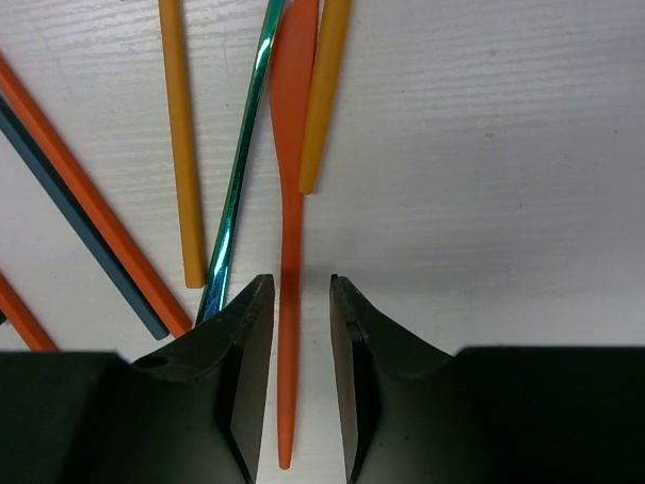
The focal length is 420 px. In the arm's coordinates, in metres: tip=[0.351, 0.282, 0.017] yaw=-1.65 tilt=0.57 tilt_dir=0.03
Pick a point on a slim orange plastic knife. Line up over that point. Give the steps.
Slim orange plastic knife: pixel (295, 41)
Spot straight below the gripper: (302, 275)
Error right in the picture ≈ 0.000 m
Error up in the picture ≈ 0.081 m
Picture right, in the arm's axes = (cos(yaw), sin(yaw)) = (cos(-1.65), sin(-1.65)) = (-0.079, -0.997)
Picture up, in the arm's axes = (-sin(yaw), cos(yaw)) = (0.997, -0.079)
Move = error right * picture right + error up * picture up = 0.000 * (-0.079, -0.997) + 0.081 * (0.997, -0.079) = (0.081, -0.006) m
Target = tip + move = (0.351, 0.282) + (0.081, -0.006) = (0.432, 0.276) m
Length of the move = sqrt(0.081^2 + (-0.006)^2) = 0.081 m
Lined up before moving (within 0.02 m)? 0.081 >= 0.02, so no
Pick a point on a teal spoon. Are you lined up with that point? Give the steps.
Teal spoon: pixel (212, 302)
Spot straight below the gripper: (302, 275)
Error right in the picture ≈ -0.034 m
Error up in the picture ≈ -0.011 m
Picture right, in the arm's axes = (cos(yaw), sin(yaw)) = (cos(-1.65), sin(-1.65)) = (-0.079, -0.997)
Picture up, in the arm's axes = (-sin(yaw), cos(yaw)) = (0.997, -0.079)
Move = error right * picture right + error up * picture up = -0.034 * (-0.079, -0.997) + (-0.011) * (0.997, -0.079) = (-0.008, 0.035) m
Target = tip + move = (0.351, 0.282) + (-0.008, 0.035) = (0.343, 0.317) m
Length of the move = sqrt((-0.008)^2 + 0.035^2) = 0.036 m
Lined up (within 0.02 m)? 0.036 >= 0.02, so no
